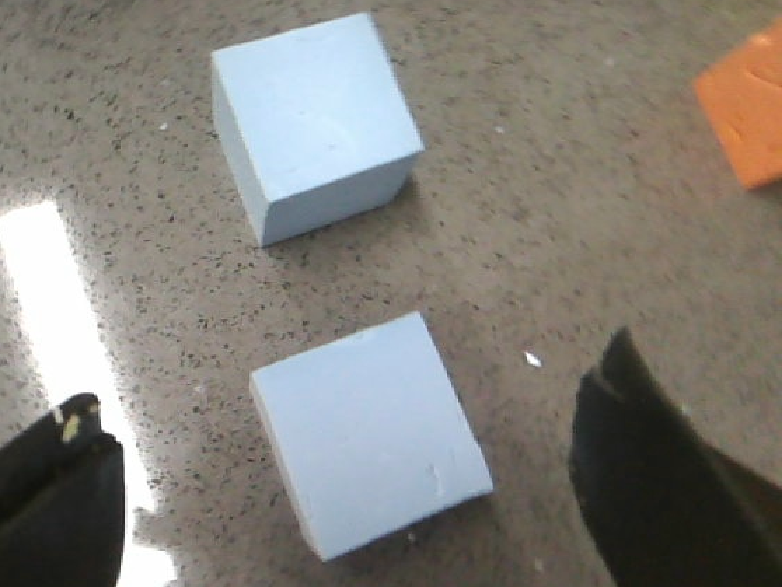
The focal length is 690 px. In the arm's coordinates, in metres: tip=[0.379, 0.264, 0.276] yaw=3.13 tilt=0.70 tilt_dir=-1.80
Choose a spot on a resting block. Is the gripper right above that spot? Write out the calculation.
Resting block: pixel (740, 90)
Going straight down, the gripper lands at: (287, 458)
Offset right in the image ≈ 0.202 m
Offset up in the image ≈ 0.154 m
Image right, in the arm's axes = (cos(yaw), sin(yaw)) = (cos(3.13), sin(3.13)) = (-1.000, 0.012)
Image up, in the arm's axes = (-sin(yaw), cos(yaw)) = (-0.012, -1.000)
Move = offset right · image right + offset up · image up = 0.202 · (-1.000, 0.012) + 0.154 · (-0.012, -1.000) = (-0.204, -0.152) m
Goal = tip + move = (0.379, 0.264) + (-0.204, -0.152) = (0.175, 0.112) m
Distance to move = √((-0.204)² + (-0.152)²) = 0.254 m
Lined up (within 0.02 m)? 0.254 ≥ 0.02, so no
